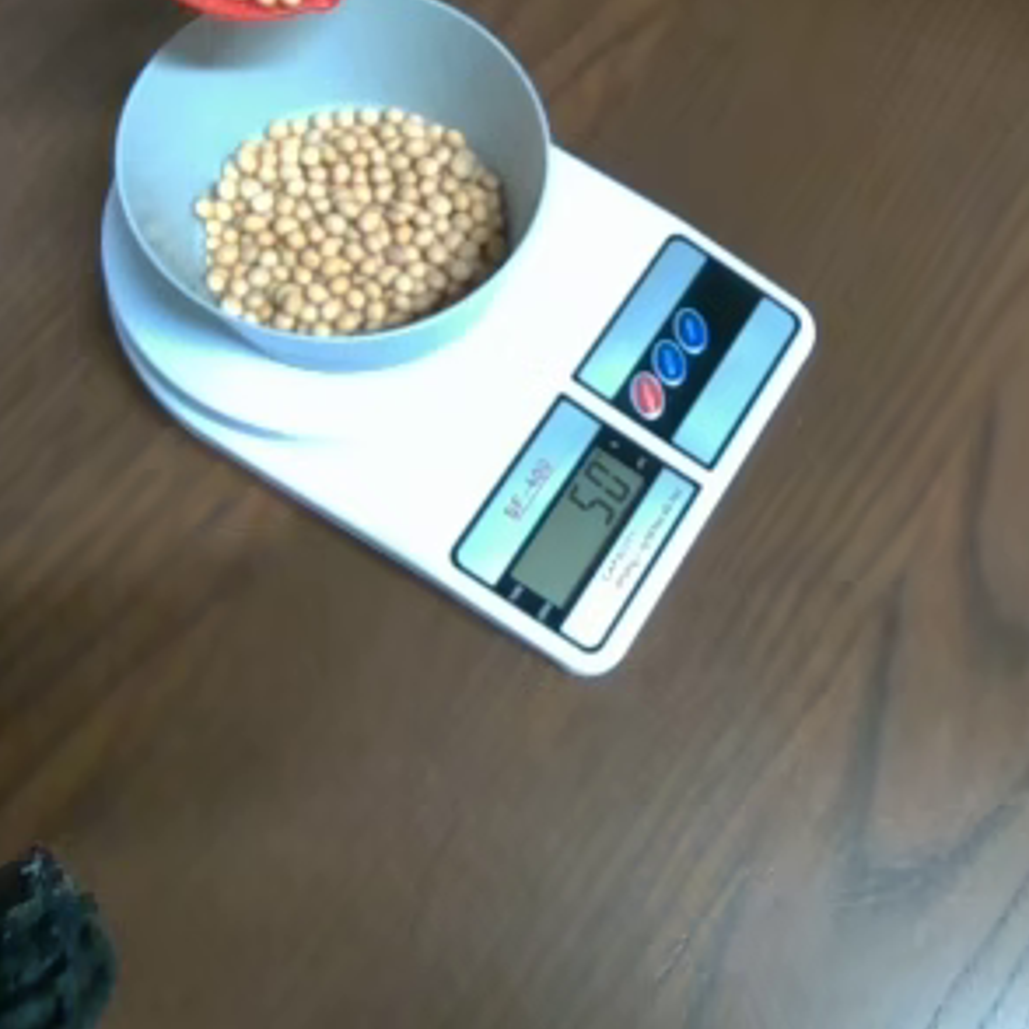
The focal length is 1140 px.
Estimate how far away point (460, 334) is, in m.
0.347
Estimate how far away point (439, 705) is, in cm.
35.8
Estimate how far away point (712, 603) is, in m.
0.378
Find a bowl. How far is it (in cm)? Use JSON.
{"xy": [397, 50], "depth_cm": 35.1}
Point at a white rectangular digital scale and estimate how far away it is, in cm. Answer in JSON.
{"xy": [530, 456], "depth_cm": 36.4}
